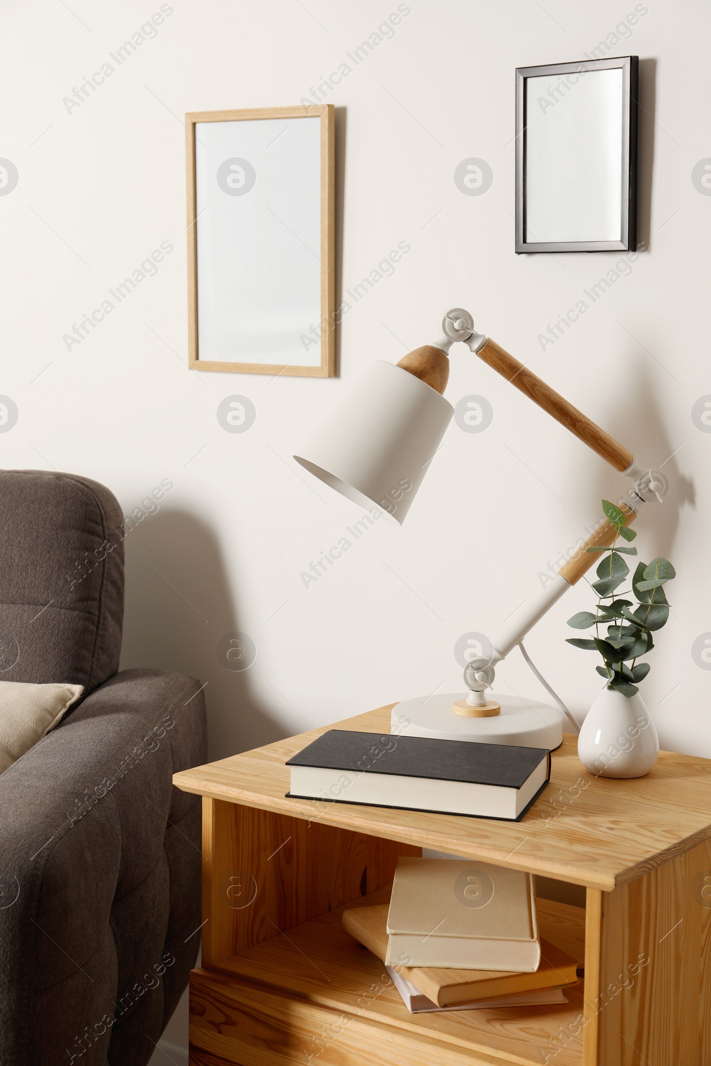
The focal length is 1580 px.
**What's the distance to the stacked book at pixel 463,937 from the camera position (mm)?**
1375 mm

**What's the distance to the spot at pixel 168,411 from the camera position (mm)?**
1958 mm

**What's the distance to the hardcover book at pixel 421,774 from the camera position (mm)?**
1365 mm

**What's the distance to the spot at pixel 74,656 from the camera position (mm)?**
1819 mm

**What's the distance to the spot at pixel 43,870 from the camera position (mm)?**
1387 mm

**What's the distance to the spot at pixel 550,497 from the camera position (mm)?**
1661 mm

